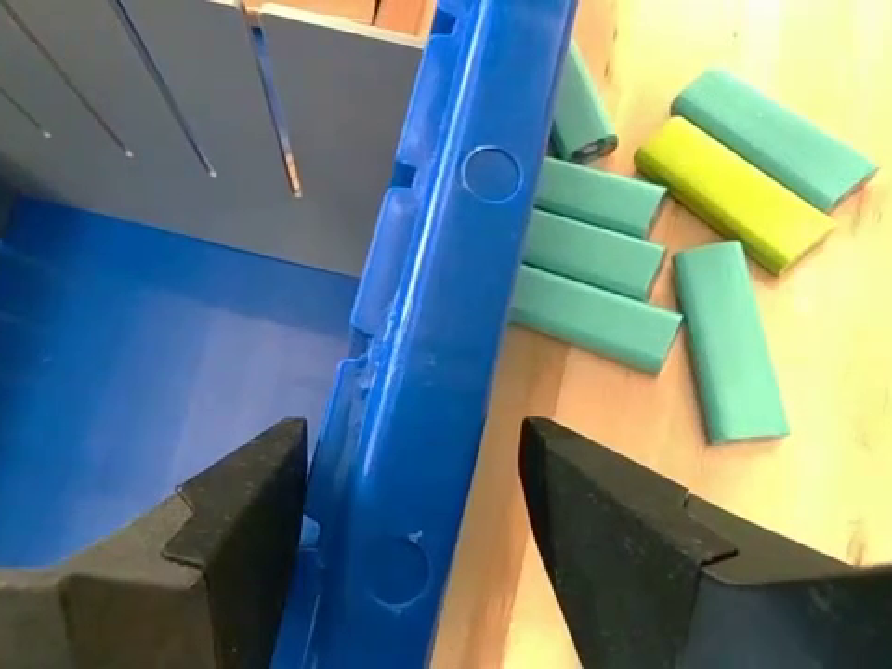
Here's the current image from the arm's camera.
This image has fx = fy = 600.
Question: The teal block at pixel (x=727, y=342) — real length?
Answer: 7.4 centimeters

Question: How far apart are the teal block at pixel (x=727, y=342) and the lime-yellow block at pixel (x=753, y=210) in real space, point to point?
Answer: 5.3 centimeters

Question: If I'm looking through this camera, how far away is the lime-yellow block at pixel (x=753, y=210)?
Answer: 23.0 centimeters

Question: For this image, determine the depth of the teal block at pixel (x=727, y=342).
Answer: 22.4 centimeters

